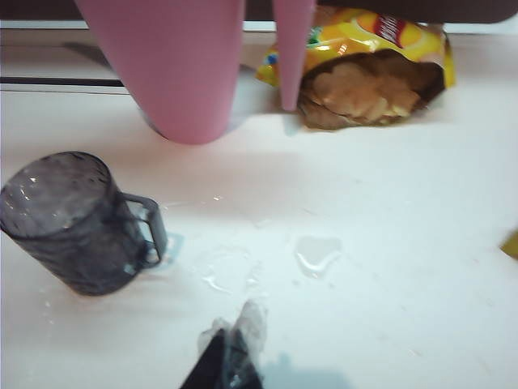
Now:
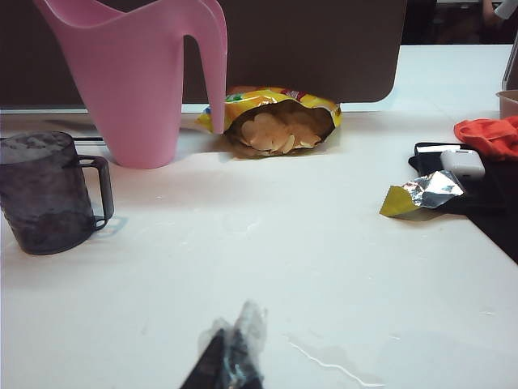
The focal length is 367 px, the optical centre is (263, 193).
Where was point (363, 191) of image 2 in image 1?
[477, 203]
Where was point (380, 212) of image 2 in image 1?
[502, 247]
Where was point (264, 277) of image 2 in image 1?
[355, 360]
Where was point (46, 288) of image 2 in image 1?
[104, 354]
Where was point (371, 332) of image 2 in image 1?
out of view
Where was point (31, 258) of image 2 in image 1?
[81, 302]
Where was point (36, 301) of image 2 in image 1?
[95, 375]
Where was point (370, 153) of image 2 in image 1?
[485, 123]
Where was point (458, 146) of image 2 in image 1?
out of view
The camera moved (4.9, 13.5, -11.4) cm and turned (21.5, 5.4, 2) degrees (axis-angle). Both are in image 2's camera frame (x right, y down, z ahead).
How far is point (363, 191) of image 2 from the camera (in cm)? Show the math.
Same point in image 1: (477, 203)
Lens distortion: small
Without the rotation = (477, 203) rotated by (-21.5, -5.4, -2) degrees = (450, 337)
Shift in y = 337 - 191 = 146 px
Pixels from centre = 337 - 193 = 144 px
Depth = (focal length · move down - pixels from centre · move ahead) / shift = (367 · 13.5 - 144 · (-11.4)) / 146 = (4954.5 - (-1641.6)) / 146 = 6596.1 / 146 = 45.2 cm
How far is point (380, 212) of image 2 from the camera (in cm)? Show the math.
Same point in image 1: (502, 247)
Lens distortion: small
Without the rotation = (502, 247) rotated by (-21.5, -5.4, -2) degrees = (486, 386)
Shift in y = 386 - 212 = 174 px
Pixels from centre = 386 - 193 = 193 px
Depth = (focal length · move down - pixels from centre · move ahead) / shift = (367 · 13.5 - 193 · (-11.4)) / 174 = (4954.5 - (-2200.2)) / 174 = 7154.7 / 174 = 41.1 cm
